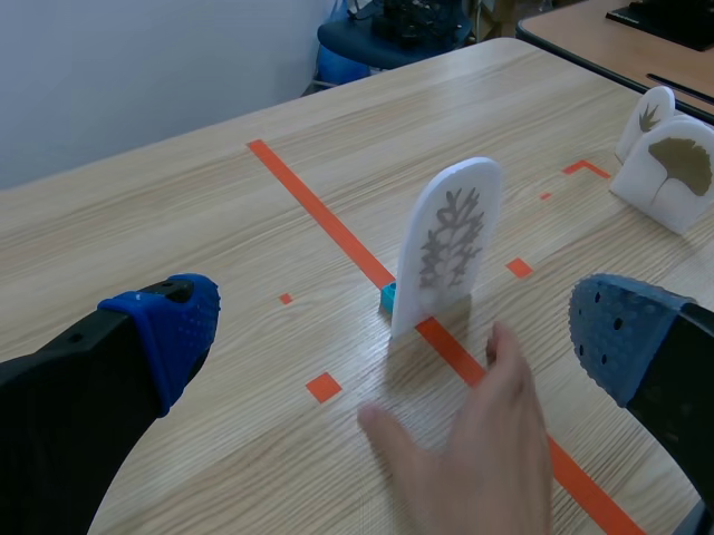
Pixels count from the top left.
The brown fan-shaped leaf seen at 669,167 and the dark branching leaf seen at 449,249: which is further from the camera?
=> It's the brown fan-shaped leaf.
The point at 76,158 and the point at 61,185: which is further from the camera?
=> It's the point at 76,158.
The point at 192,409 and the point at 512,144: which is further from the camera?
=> It's the point at 512,144.
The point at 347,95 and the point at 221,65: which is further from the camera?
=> It's the point at 221,65.
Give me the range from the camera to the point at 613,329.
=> Roughly 9.4 centimeters.
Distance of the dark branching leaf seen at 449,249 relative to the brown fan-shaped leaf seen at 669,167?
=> About 27.8 centimeters.
